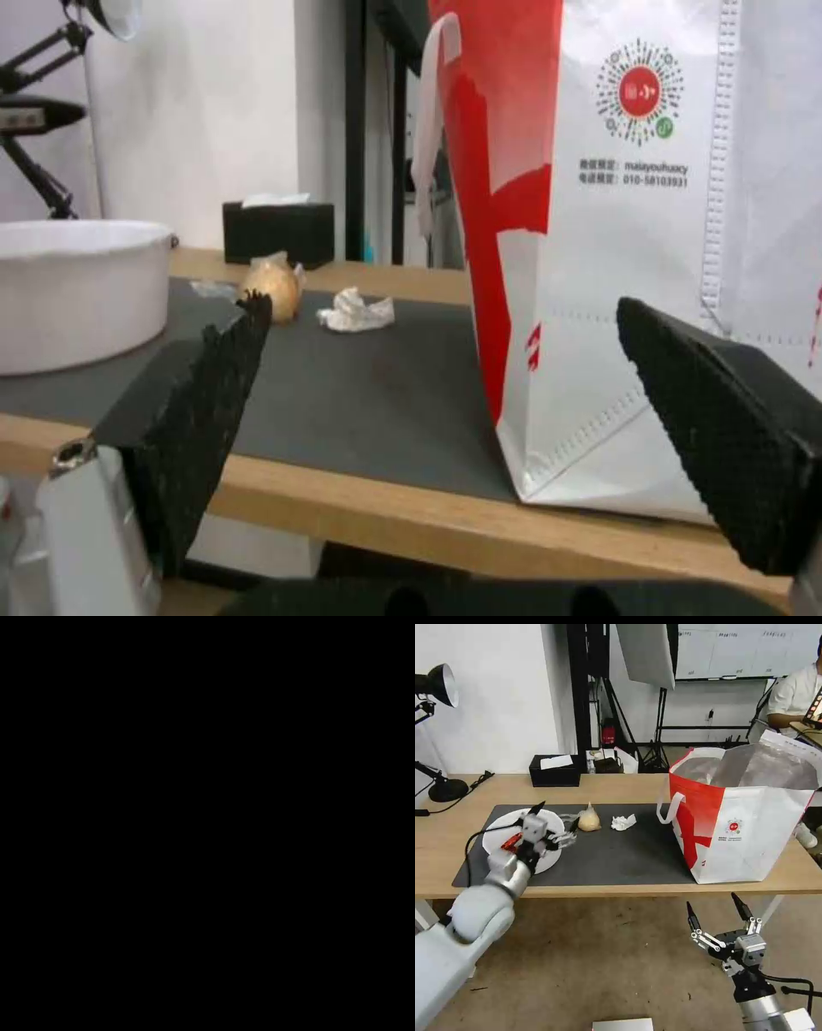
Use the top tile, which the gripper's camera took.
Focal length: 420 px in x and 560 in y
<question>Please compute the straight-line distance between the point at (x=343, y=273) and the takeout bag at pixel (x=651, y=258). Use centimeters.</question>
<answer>About 67.2 centimeters.</answer>
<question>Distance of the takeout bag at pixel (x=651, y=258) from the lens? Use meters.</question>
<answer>About 0.238 meters.</answer>
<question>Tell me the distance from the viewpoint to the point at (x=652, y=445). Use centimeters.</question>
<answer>About 24.3 centimeters.</answer>
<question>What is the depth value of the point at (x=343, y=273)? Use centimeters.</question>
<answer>About 84.8 centimeters.</answer>
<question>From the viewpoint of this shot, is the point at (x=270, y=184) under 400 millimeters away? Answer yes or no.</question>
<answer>No.</answer>
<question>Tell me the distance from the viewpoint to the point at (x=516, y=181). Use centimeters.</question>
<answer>About 26.5 centimeters.</answer>
